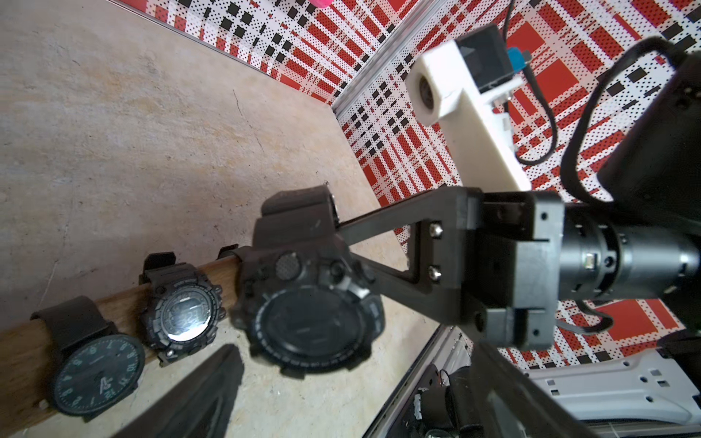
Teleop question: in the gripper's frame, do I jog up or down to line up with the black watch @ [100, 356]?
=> Down.
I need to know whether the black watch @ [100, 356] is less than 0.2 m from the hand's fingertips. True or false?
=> True.
